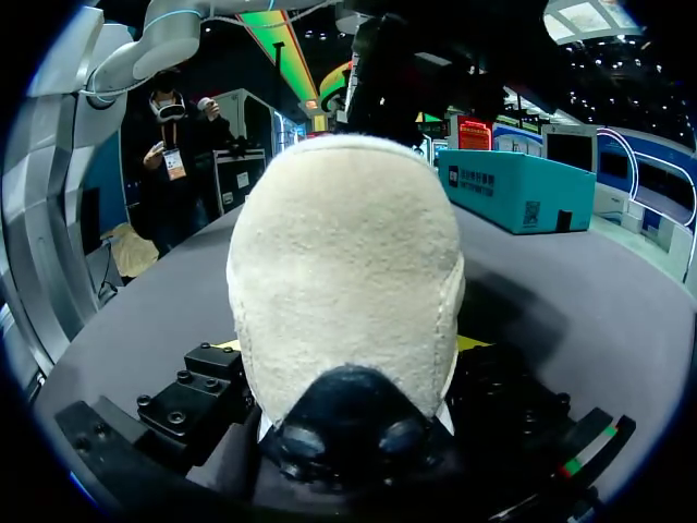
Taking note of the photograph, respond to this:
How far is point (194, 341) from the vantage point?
142 mm

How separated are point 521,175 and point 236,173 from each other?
2.268 meters

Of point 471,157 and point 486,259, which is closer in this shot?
point 486,259

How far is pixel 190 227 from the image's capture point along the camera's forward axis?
1.027m

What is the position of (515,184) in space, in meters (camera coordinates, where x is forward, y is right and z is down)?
(0.306, 0.271, -0.111)

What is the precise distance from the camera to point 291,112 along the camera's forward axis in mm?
5572

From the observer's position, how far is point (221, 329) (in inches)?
6.28

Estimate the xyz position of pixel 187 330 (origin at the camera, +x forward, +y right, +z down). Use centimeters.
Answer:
(15.4, -14.4, 6.9)

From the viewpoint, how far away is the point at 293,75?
4.717 metres

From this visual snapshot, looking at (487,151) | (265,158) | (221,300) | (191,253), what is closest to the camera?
(221,300)

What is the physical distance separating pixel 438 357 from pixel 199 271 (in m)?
0.302

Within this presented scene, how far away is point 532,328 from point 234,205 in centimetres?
230.9

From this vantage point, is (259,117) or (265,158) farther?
(259,117)

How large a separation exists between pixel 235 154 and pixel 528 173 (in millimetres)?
2290

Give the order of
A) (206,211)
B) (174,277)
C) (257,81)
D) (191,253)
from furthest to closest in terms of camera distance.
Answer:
1. (257,81)
2. (206,211)
3. (191,253)
4. (174,277)

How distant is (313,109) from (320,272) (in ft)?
23.152

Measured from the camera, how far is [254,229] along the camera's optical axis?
0.059m

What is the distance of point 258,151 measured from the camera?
2294mm

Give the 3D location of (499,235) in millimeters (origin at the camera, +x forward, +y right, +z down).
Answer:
(328, 241, -24)

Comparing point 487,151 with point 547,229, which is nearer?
point 547,229

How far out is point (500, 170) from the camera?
342 millimetres

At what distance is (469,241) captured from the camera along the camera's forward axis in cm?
31.3

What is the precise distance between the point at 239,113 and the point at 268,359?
5436mm
